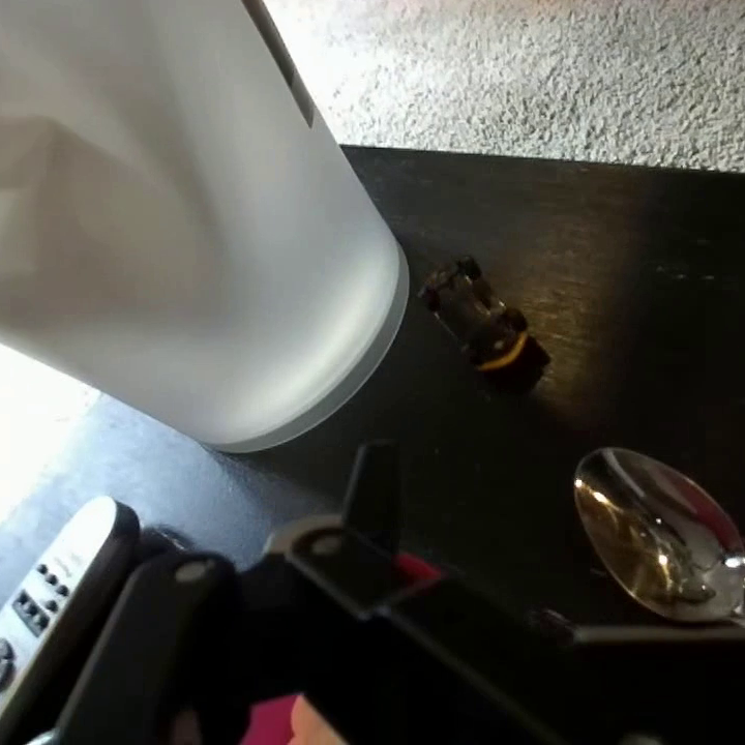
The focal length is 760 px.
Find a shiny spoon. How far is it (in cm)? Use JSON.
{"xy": [658, 539], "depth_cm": 25.4}
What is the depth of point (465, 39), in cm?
136.6
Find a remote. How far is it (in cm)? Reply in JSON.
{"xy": [22, 630], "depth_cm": 35.8}
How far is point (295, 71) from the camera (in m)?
0.329
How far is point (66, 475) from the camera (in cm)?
45.1
